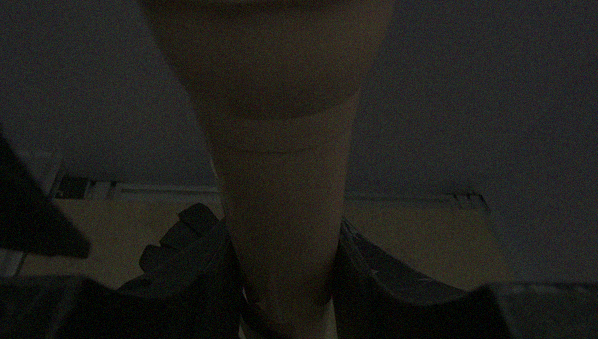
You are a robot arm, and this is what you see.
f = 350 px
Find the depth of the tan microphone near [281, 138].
2.4 in

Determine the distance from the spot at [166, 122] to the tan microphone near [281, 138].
19.0 in

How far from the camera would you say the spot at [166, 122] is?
19.7 in

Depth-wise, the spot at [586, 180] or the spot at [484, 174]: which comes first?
The spot at [586, 180]

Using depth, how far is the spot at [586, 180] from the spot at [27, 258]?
29.6 in

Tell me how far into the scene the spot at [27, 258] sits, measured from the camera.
16.9 in

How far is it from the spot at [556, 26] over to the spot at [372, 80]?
9.3 in

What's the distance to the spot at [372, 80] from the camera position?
19.3 in

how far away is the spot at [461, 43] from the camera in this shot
18.1 in

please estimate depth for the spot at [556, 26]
17.9 in

